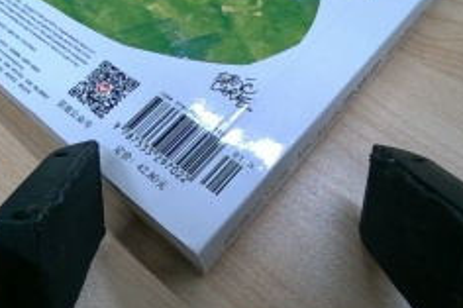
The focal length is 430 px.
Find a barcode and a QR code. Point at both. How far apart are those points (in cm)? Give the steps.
Barcode: at (161, 124), depth ~ 9.5 cm
QR code: at (106, 85), depth ~ 10.3 cm
Offset across the image ~ 1.7 cm
Depth offset = 10.3 - 9.5 = 0.8 cm
Total distance = sqrt(offset across the image**2 + depth offset**2) = sqrt(1.7**2 + 0.8**2) = 1.9 cm
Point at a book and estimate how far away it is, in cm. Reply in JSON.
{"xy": [185, 42], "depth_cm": 10.6}
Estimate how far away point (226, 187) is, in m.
0.087
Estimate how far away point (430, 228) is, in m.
0.070
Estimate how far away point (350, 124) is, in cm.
11.9
